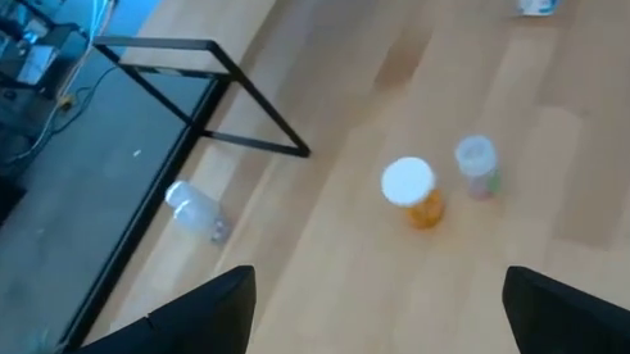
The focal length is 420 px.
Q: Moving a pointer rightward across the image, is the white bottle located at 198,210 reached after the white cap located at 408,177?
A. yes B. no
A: B
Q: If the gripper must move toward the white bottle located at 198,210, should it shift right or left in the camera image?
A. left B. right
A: A
